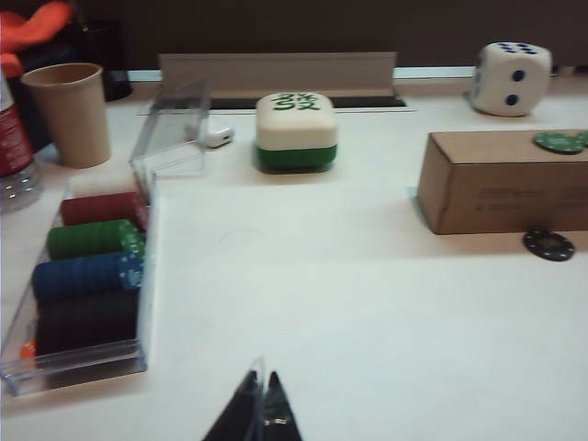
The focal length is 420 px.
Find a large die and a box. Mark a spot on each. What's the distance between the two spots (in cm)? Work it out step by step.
Large die: at (513, 73), depth ≈ 54.5 cm
Box: at (487, 181), depth ≈ 33.0 cm
Offset in the image plane ≈ 20.6 cm
Depth offset = 54.5 − 33.0 = 21.5 cm
Straight-line distance = √(offset in the image plane² + depth offset²) = √(20.6² + 21.5²) = 29.8 cm
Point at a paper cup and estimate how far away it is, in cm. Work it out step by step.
Pixel: (68, 94)
Edges: (60, 64), (71, 166)
Size in the image = √((71 − 60)² + (166 − 64)²) = 103 px
Real size ≈ 10.8 cm
Distance from the camera = focal length × real size ÷ size in the image = 420 × 10.8 ÷ 103 = 44.0 cm
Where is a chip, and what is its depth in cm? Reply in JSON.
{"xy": [549, 245], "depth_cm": 34.2}
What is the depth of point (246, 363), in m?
0.252
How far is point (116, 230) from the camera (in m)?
0.296
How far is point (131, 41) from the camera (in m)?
0.658
